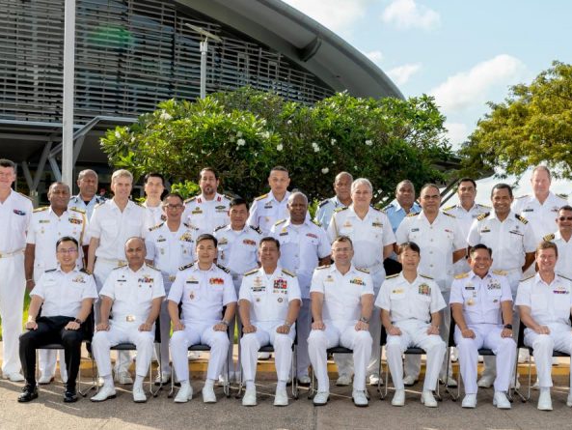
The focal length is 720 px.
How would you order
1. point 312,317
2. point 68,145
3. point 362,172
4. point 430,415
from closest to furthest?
point 430,415 < point 312,317 < point 68,145 < point 362,172

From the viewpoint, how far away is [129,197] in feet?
22.9

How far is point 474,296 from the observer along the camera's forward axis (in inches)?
236

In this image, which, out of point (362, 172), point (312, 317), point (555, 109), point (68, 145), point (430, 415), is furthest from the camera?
point (555, 109)

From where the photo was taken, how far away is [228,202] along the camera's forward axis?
23.6ft

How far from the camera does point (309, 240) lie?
6564 millimetres

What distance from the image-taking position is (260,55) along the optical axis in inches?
1151

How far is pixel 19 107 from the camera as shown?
2498cm

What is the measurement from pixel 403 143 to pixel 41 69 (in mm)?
15670

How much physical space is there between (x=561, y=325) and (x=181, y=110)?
696 centimetres

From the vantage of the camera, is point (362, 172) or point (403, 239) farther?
point (362, 172)

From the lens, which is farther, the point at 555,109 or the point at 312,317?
the point at 555,109

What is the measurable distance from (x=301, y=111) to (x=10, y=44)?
51.3 ft

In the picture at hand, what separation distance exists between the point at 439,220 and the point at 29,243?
3656 mm

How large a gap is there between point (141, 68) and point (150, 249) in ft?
68.7

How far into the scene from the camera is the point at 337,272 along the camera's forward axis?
6.09 metres

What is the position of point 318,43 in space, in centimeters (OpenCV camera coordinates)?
(134, -694, 2941)

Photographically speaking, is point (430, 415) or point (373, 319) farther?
point (373, 319)

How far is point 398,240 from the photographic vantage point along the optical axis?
661cm

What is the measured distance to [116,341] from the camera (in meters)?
5.97

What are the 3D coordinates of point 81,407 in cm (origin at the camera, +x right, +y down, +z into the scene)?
(-157, 147, 565)

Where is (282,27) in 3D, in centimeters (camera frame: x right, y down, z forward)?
(-15, -732, 2837)

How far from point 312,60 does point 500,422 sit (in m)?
26.9
